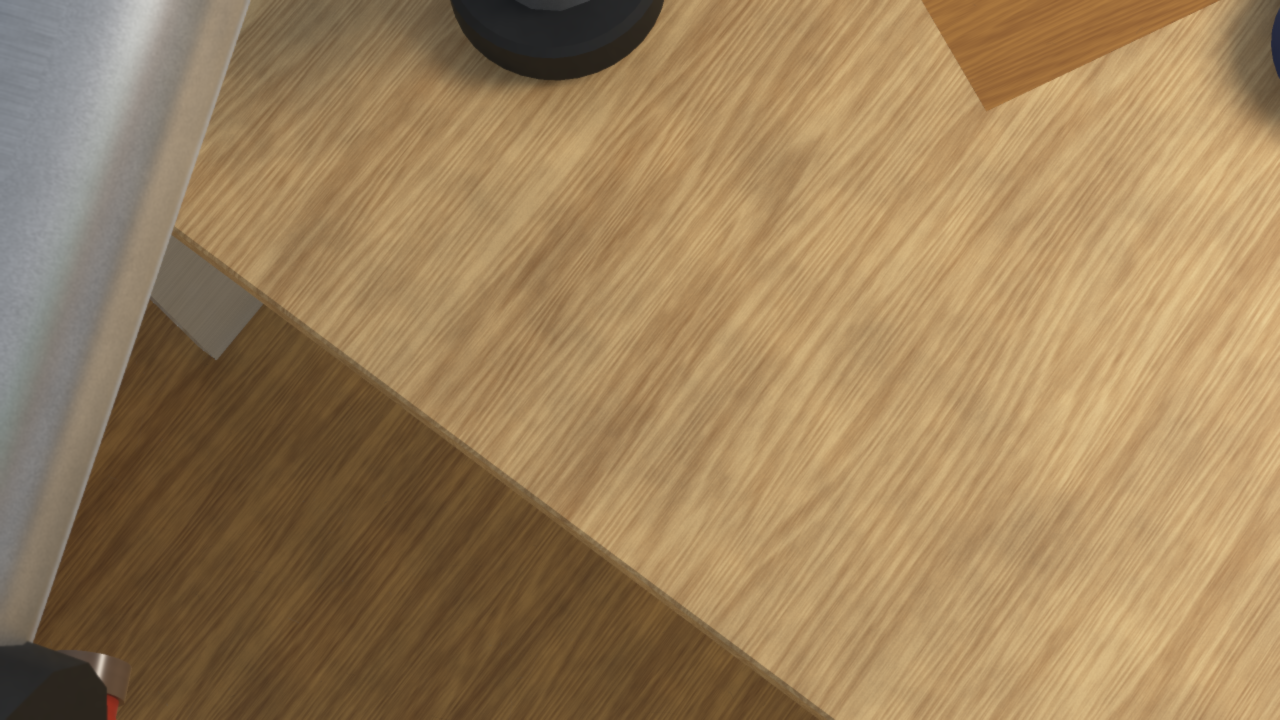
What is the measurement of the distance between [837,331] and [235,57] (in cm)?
34.4

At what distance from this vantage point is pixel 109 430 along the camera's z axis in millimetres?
1538

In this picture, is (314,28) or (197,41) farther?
(314,28)

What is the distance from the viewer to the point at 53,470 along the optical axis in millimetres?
416

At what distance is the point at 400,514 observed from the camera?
1510mm

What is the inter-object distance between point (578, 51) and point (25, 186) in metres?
0.523

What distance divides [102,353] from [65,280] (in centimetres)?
2.1

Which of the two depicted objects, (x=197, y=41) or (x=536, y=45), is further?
(x=536, y=45)

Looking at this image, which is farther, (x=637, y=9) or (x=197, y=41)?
(x=637, y=9)

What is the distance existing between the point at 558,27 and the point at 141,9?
50.3 cm

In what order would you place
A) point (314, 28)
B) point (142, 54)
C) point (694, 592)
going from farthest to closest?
point (314, 28), point (694, 592), point (142, 54)

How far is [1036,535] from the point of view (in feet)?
2.835

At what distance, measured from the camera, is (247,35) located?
3.110 ft

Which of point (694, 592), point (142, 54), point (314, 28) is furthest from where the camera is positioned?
point (314, 28)

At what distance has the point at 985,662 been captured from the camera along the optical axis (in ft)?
2.787

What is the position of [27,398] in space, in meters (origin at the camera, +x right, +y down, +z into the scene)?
(-0.138, 0.009, 0.407)

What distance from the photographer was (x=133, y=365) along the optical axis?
5.092 feet

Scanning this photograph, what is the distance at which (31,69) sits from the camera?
406mm

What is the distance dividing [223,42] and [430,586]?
109.0cm

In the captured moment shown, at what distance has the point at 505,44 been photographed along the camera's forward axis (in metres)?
0.905

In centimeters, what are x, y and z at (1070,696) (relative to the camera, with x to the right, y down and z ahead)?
(20.0, 15.7, 84.4)

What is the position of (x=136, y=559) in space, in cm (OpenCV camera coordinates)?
(-41.9, 16.6, 150.8)

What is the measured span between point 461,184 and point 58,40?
0.516 m
